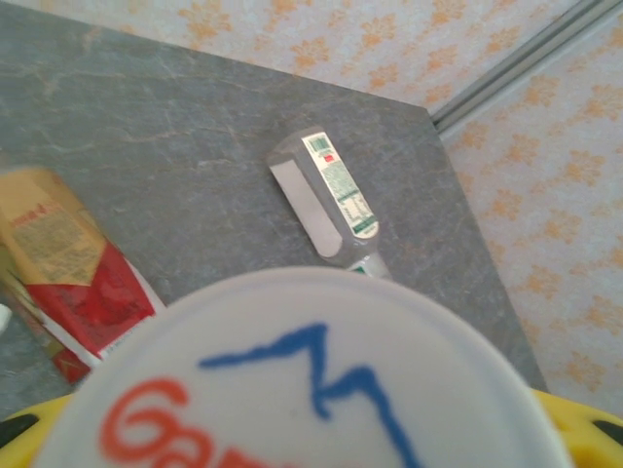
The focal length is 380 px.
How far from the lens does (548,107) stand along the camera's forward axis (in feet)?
1.972

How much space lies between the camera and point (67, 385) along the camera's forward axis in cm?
25.0

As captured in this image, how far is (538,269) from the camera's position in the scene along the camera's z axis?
0.618 m

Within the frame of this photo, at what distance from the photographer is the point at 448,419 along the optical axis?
0.206 ft

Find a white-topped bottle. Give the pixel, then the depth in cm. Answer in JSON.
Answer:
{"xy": [311, 370], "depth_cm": 6.7}

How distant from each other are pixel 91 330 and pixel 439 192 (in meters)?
0.535

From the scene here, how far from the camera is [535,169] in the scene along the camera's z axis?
620 millimetres

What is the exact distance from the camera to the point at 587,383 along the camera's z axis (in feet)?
1.850

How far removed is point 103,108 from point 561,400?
38.5cm

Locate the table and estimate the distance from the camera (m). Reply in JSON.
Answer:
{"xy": [175, 146], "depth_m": 0.369}

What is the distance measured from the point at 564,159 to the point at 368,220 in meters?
0.402

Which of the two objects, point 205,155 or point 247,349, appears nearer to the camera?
point 247,349

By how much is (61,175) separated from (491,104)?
666 millimetres

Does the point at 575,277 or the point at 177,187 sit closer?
the point at 177,187

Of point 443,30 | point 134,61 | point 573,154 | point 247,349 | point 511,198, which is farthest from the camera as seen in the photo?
point 511,198

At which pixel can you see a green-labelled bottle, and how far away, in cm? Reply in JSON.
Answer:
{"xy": [327, 190], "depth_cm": 37.2}

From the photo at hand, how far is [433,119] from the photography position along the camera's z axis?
733 mm

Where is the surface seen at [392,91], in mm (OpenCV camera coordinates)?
(141, -236, 627)

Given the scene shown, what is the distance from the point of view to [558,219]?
59.5cm

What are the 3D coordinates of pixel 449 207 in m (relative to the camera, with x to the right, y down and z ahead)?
(0.229, -0.044, 0.613)
